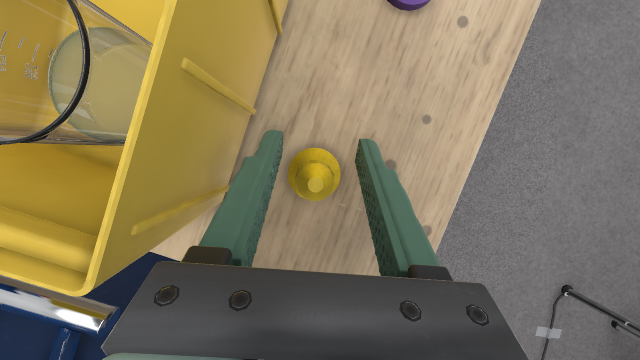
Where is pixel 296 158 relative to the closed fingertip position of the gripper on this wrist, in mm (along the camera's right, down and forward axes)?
(-17, 6, 25)

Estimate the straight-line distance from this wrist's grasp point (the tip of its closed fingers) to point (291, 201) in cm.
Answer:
5.8

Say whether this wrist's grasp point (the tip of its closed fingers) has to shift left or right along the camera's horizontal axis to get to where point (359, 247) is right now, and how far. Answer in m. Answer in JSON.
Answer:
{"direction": "right", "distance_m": 0.032}

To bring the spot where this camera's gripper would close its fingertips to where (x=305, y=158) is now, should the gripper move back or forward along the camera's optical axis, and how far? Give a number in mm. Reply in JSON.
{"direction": "forward", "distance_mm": 21}

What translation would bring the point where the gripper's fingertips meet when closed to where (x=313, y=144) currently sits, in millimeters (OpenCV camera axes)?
(-5, -6, 32)

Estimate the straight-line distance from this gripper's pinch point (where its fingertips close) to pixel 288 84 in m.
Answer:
0.06

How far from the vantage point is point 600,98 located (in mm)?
1110

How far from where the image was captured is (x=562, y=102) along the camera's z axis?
1107mm

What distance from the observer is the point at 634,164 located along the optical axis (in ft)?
3.76

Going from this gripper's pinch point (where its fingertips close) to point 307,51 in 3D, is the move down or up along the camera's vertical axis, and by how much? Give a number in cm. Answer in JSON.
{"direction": "up", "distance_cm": 7.3}

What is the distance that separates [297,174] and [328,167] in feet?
0.06

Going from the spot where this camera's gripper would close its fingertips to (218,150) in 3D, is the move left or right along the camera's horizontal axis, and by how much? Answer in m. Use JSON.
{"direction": "left", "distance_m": 0.058}

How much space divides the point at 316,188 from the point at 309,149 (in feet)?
0.21

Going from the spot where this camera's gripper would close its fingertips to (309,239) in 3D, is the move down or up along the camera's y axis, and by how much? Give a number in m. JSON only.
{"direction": "down", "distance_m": 0.069}

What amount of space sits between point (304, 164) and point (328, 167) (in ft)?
0.05

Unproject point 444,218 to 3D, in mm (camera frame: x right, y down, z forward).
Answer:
(100, 31, 209)

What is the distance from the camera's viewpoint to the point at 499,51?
196 millimetres

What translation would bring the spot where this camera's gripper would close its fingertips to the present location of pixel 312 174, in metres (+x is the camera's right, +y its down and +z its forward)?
(-0.004, 0.019, -0.031)

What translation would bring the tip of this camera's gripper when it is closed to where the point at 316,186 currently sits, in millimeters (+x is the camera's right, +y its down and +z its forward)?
(-2, 25, -33)

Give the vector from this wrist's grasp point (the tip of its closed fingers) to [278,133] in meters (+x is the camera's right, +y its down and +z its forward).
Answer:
(-0.025, -0.006, -0.010)
